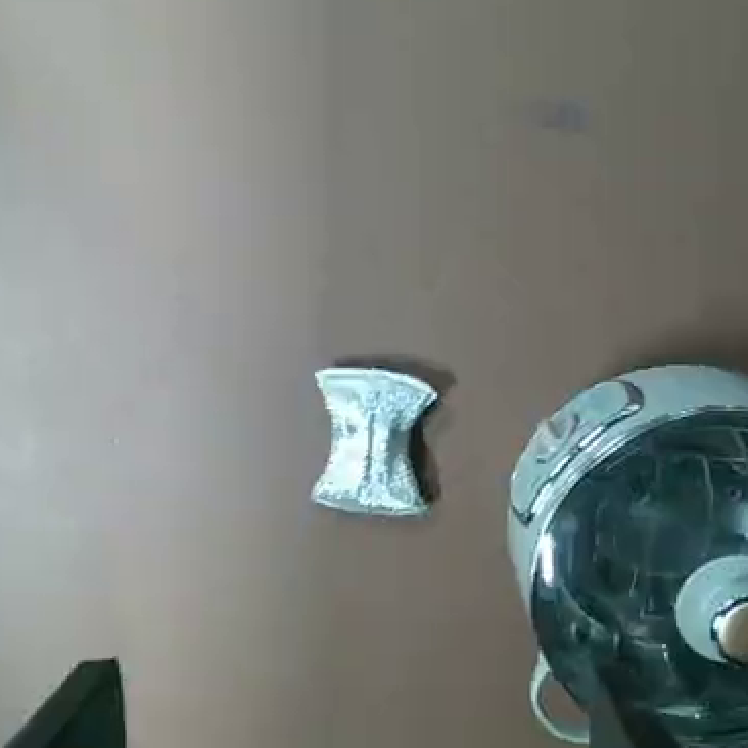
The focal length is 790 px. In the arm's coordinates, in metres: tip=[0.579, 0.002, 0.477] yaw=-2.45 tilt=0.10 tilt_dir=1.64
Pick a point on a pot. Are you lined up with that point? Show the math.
Pot: at (714, 571)
Where the gripper would land: (434, 340)
Offset right in the picture ~ 0.171 m
Offset up in the picture ~ -0.114 m
Picture right, in the arm's axes = (cos(yaw), sin(yaw)) = (cos(-2.45), sin(-2.45)) = (-0.770, -0.638)
Picture up, in the arm's axes = (-sin(yaw), cos(yaw)) = (0.638, -0.770)
Move = offset right * picture right + offset up * picture up = 0.171 * (-0.770, -0.638) + (-0.114) * (0.638, -0.770) = (-0.204, -0.021) m
Target = tip + move = (0.579, 0.002) + (-0.204, -0.021) = (0.375, -0.019) m
Length of the move = sqrt((-0.204)**2 + (-0.021)**2) = 0.205 m
Lined up (within 0.02 m)? 0.205 >= 0.02, so no
